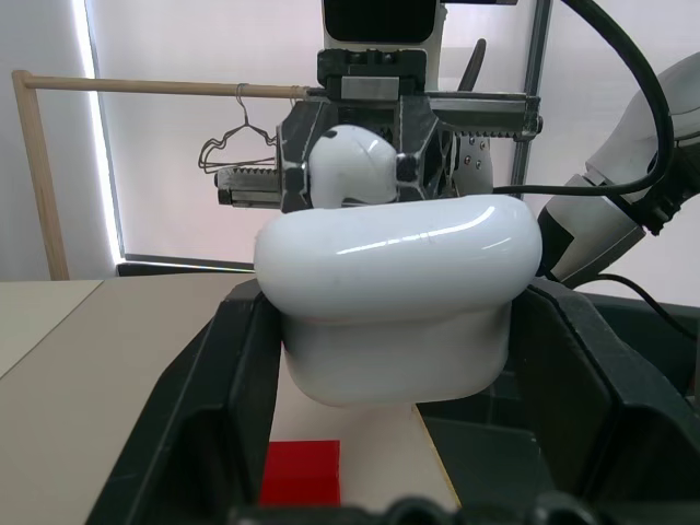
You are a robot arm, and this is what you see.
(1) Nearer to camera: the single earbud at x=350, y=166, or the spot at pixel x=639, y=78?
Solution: the single earbud at x=350, y=166
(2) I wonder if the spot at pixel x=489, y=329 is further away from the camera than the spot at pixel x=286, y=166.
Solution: no
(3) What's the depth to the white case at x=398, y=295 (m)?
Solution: roughly 0.076 m
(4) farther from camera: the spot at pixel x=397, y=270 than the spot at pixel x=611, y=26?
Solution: no
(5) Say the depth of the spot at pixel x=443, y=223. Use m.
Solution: roughly 0.077 m
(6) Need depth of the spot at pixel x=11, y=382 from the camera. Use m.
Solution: roughly 0.399 m
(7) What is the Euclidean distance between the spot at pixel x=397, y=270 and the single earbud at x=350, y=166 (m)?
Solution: roughly 0.038 m
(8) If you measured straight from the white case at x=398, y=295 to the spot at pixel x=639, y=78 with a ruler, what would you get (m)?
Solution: roughly 0.160 m
